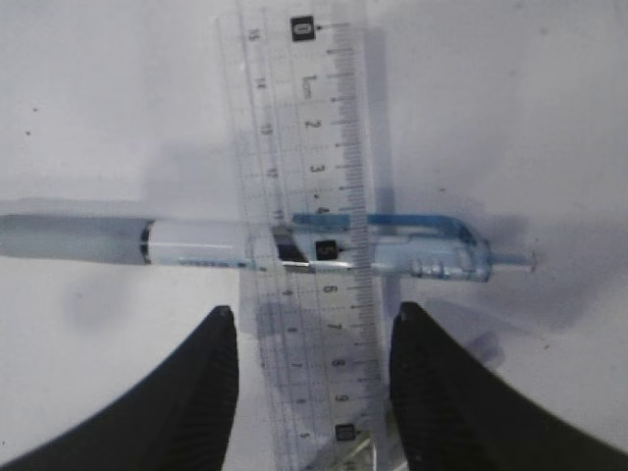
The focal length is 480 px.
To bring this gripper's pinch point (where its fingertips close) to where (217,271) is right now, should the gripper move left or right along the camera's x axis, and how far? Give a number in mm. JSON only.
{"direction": "left", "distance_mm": 25}

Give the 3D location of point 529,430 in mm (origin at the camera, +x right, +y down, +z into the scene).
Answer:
(30, 30, 69)

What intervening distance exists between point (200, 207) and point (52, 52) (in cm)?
5.2

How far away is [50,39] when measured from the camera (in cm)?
11.8

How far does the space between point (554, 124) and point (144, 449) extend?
110 millimetres

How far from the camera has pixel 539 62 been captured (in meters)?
0.114

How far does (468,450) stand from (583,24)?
0.318 feet

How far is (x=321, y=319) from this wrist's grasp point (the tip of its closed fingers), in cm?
0.4

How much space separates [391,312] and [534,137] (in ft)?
0.188

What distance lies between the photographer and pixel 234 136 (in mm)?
121

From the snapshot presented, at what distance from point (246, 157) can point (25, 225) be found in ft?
0.190

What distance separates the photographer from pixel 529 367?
0.437ft

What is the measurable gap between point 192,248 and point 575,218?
96 mm

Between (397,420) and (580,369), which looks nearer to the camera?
(397,420)

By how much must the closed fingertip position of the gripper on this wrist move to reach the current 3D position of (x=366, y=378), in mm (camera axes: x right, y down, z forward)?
(15, 17, 6)

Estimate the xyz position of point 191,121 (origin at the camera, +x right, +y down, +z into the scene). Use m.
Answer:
(-0.031, -0.024, 0.121)

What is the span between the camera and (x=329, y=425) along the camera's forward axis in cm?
13.1

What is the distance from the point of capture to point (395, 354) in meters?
0.113

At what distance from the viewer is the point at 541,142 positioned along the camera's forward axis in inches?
4.66

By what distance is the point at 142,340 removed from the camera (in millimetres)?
137

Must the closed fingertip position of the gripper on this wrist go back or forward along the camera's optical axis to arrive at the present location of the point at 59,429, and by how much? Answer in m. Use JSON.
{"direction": "forward", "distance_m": 0.024}

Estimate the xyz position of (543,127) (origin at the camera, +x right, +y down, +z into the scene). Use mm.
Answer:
(55, -22, 118)

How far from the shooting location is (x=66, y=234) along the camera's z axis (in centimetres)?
12.1
